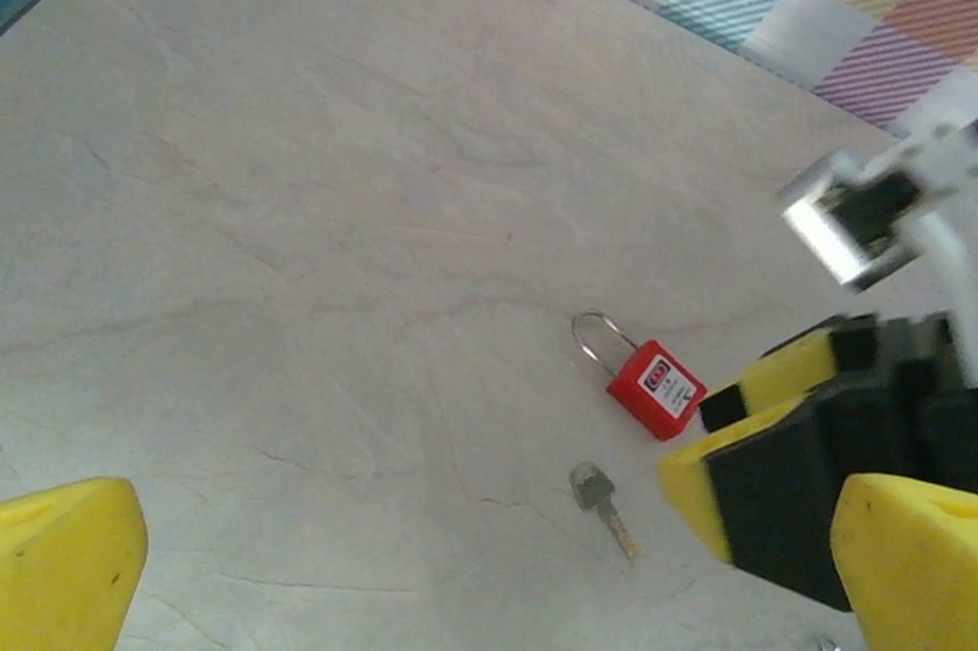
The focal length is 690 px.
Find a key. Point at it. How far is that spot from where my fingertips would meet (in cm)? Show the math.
Where the fingertips would meet: pixel (488, 514), depth ≈ 9.3 cm
Key: pixel (591, 484), depth ≈ 36.8 cm
Ahead = object depth - fingertip depth = 36.8 - 9.3 = 27.5 cm
Right of the fingertips ≈ 5.8 cm
Down from the fingertips ≈ 8.8 cm
Straight-line distance = sqrt(ahead^2 + right^2 + down^2) = sqrt(27.5^2 + 5.8^2 + 8.8^2) = 29.5 cm
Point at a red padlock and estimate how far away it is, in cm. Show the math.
Location: (654, 384)
Opposite edges: (609, 393), (658, 342)
Size in pixels = sqrt((658 - 609)^2 + (393 - 342)^2) = 71 px
Physical size ≈ 4.2 cm
Depth = focal length * physical size / size in pixels = 690 * 4.2 / 71 = 40.8 cm
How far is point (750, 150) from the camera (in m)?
0.57
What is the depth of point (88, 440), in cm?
29.8
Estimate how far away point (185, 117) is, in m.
0.40
